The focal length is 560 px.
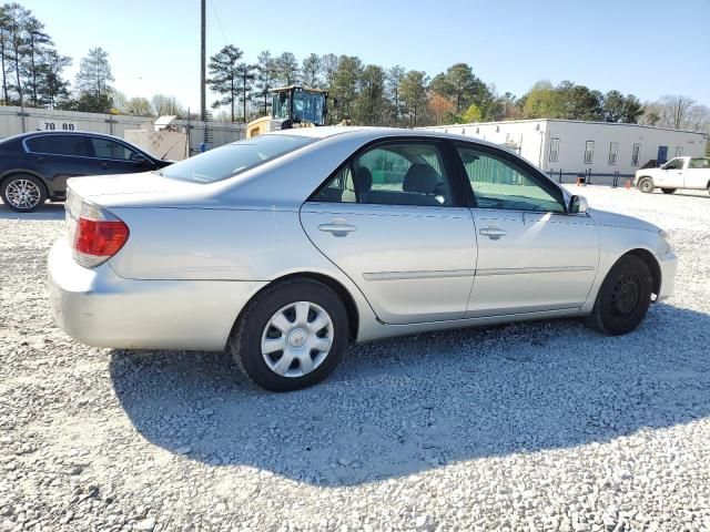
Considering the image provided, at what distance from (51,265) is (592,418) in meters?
3.20

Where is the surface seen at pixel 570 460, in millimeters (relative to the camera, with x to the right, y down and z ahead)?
(1064, 960, 2785)

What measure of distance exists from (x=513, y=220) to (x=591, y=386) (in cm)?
122

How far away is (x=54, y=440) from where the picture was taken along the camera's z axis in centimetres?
274

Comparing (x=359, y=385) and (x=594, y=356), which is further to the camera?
(x=594, y=356)

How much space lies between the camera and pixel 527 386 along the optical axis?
11.9 ft

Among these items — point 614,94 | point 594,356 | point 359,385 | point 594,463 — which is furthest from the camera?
point 614,94

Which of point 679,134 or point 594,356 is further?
point 679,134

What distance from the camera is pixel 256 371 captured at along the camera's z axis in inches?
127

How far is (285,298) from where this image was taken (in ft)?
10.4

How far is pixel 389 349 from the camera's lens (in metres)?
4.20

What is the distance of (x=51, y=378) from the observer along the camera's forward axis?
3.41m

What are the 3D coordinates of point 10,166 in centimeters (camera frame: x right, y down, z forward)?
(-600, -173, 984)

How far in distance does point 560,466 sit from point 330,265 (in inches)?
62.4

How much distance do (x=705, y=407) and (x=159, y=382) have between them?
11.0 feet

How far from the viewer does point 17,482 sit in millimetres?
2389

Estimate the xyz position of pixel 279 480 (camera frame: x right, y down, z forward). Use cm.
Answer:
(-34, 96, 253)

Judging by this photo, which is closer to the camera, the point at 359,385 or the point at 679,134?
the point at 359,385

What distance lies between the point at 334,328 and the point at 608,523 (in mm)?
1717

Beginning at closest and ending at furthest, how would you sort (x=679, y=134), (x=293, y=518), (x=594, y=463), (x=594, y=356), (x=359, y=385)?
(x=293, y=518) < (x=594, y=463) < (x=359, y=385) < (x=594, y=356) < (x=679, y=134)

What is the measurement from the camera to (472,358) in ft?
13.3

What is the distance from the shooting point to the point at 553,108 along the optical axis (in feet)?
247

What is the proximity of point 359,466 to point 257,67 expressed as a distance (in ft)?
227
